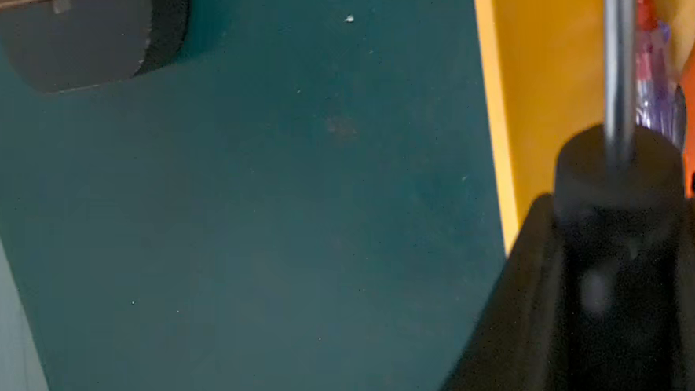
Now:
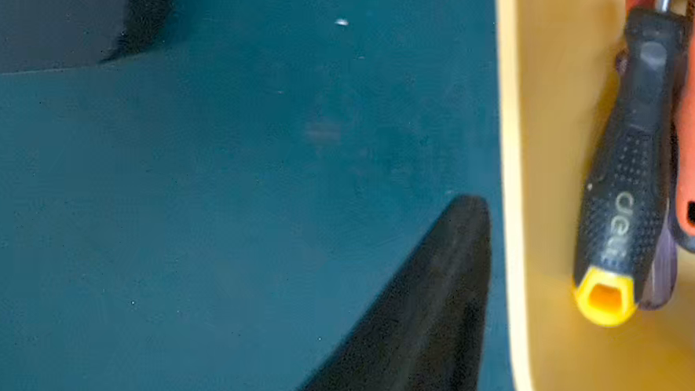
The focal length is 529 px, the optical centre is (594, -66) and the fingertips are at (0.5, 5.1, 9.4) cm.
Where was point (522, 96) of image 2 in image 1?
[506, 76]
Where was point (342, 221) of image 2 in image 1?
[369, 219]
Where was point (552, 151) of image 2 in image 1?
[546, 129]
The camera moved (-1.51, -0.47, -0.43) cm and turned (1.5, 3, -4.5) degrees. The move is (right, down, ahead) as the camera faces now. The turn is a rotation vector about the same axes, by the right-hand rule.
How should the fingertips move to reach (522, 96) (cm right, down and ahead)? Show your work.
Match in image 1: (506, 76)
Lens distortion: small
Corrected for the turn = (506, 76) rotated by (-1.5, -3, 4.5) degrees = (465, 84)
Shift in x = 465 − 522 = -57 px
Pixels from centre = 465 − 594 = -129 px
Depth = (focal length × move right − pixels from centre × move ahead) ÷ shift = (529 × (-1.51) − (-129) × (-0.43)) ÷ (-57) = (-798.79 − 55.47) ÷ (-57) = -854.26 ÷ (-57) = 15.0 cm
Right of the camera ≈ -2.0 cm
Down from the camera ≈ 4.3 cm
From the fingertips = (right, down, depth) − fingertips = (-2.0, 4.3, 15.0) − (0.5, 5.1, 9.4) = (-2.5, -0.8, 5.6) cm
Between the fingers? no
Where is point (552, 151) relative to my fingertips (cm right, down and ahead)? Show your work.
Match in image 1: (546, 129)
Lens distortion: small
Corrected for the turn = (546, 129) rotated by (-1.5, -3, 4.5) degrees = (501, 141)
Shift in x = 501 − 552 = -51 px
Pixels from centre = 501 − 594 = -93 px
Depth = (focal length × move right − pixels from centre × move ahead) ÷ shift = (529 × (-1.51) − (-93) × (-0.43)) ÷ (-51) = (-798.79 − 39.99) ÷ (-51) = -838.78 ÷ (-51) = 16.4 cm
Right of the camera ≈ -1.3 cm
Down from the camera ≈ 6.3 cm
From the fingertips = (right, down, depth) − fingertips = (-1.3, 6.3, 16.4) − (0.5, 5.1, 9.4) = (-1.8, 1.2, 7.0) cm
Between the fingers? no
